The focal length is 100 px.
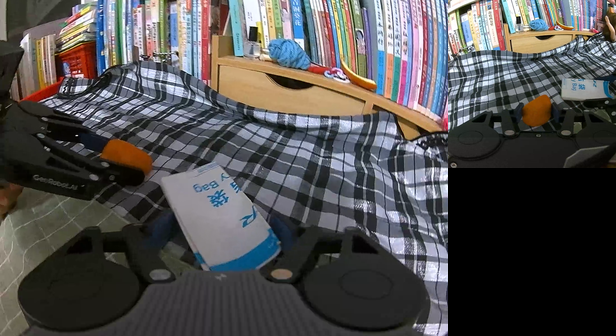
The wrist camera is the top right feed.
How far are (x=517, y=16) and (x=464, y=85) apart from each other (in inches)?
10.59

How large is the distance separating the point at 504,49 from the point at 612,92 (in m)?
0.320

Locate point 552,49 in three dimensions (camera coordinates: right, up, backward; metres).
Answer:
(0.066, 0.113, -0.301)

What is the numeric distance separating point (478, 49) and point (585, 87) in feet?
1.101

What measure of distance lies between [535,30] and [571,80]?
21.6 centimetres

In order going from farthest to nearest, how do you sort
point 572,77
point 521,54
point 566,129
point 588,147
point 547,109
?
point 521,54
point 572,77
point 547,109
point 566,129
point 588,147

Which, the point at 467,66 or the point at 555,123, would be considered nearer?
the point at 555,123

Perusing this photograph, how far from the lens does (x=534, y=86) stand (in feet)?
0.685

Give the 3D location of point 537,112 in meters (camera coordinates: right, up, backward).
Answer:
(0.007, -0.039, -0.128)

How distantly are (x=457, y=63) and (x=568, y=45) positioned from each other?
369 mm

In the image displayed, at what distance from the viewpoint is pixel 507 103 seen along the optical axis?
0.176 m

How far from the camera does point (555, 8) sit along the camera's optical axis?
29.1 centimetres

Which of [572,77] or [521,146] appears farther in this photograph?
[572,77]

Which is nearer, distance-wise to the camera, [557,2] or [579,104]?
[579,104]

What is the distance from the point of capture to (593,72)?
0.234 metres

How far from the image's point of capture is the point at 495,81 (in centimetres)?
23.4

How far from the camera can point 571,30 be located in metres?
0.324

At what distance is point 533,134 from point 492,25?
303mm

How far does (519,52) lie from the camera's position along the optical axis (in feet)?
0.943

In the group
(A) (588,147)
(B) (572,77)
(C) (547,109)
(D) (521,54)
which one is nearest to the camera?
(A) (588,147)

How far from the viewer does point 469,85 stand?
0.737 feet

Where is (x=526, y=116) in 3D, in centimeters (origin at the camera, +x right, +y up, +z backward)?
(-0.8, -4.6, -13.1)

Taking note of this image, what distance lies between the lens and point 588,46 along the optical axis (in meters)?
0.340
